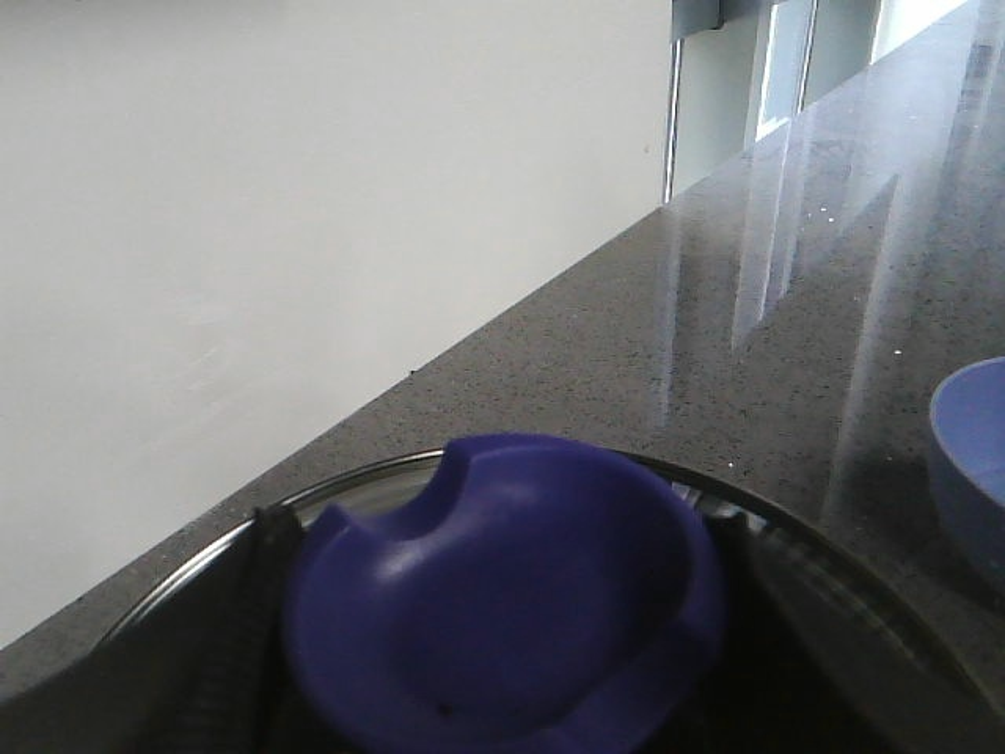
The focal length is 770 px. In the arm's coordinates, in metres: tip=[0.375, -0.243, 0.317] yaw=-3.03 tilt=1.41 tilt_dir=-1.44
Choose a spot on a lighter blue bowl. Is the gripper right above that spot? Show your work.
Lighter blue bowl: pixel (968, 401)
Where the gripper would land: (501, 569)
Gap right in the image ≈ 0.204 m
Gap up in the image ≈ 0.210 m
Image right, in the arm's axes = (cos(yaw), sin(yaw)) = (cos(-3.03), sin(-3.03)) = (-0.994, -0.111)
Image up, in the arm's axes = (-sin(yaw), cos(yaw)) = (0.111, -0.994)
Move = gap right · image right + gap up · image up = 0.204 · (-0.994, -0.111) + 0.210 · (0.111, -0.994) = (-0.179, -0.231) m
New position = tip + move = (0.375, -0.243) + (-0.179, -0.231) = (0.196, -0.474) m
Length of the move = √((-0.179)² + (-0.231)²) = 0.292 m
Lined up (within 0.02 m)? 0.292 ≥ 0.02, so no
